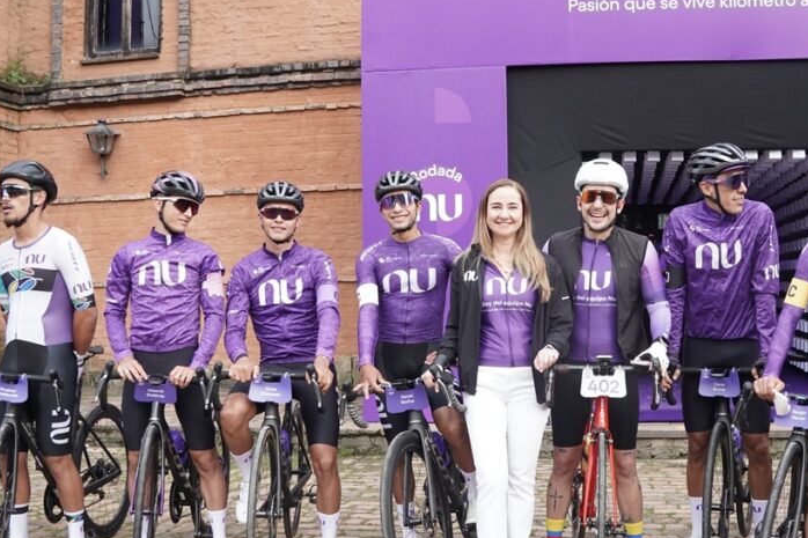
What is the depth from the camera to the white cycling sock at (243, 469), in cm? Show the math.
Edges: (241, 453), (241, 483)
True span parallel to the image plane ~ 13.0 cm
Span in pixels = 483 - 453 = 30 px
Focal length ~ 890 px
Distance from the camera = focal length * true span / span in pixels = 890 * 13.0 / 30 = 385.7 cm
